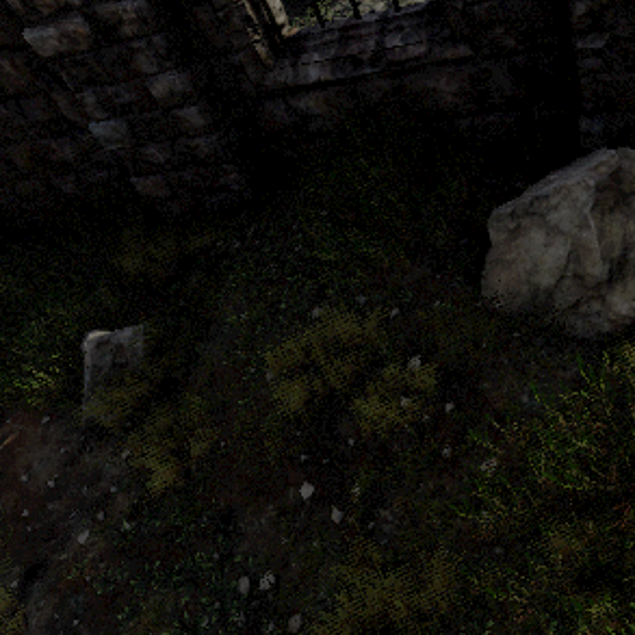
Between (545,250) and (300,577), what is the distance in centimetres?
271

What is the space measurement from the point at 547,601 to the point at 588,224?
2.35m

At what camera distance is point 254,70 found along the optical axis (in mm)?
6383

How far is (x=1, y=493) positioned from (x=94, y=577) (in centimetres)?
155

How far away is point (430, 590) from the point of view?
364 cm

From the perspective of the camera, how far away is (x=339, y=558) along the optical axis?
4178 mm

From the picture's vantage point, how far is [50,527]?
19.9 feet

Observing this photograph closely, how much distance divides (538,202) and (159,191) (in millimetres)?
4317

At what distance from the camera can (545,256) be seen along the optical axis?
4586 millimetres

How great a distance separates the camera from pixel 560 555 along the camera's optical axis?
318cm

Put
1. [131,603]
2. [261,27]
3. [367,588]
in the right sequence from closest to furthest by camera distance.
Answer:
1. [367,588]
2. [131,603]
3. [261,27]

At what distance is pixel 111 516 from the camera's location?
586 centimetres

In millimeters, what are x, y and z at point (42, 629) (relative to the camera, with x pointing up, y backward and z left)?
(-2322, -5474, 1997)

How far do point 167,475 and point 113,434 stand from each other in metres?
1.02

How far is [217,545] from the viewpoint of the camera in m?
5.19

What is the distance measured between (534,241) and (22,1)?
4.82 m

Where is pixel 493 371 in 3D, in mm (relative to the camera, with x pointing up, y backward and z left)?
(-368, -4580, -1209)

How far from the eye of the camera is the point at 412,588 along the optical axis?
369 centimetres

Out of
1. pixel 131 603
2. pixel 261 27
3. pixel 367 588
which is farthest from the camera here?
pixel 261 27

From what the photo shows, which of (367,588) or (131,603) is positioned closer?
(367,588)

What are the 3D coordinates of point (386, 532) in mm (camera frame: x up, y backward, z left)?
(-1321, -4249, -450)

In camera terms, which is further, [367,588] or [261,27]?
[261,27]
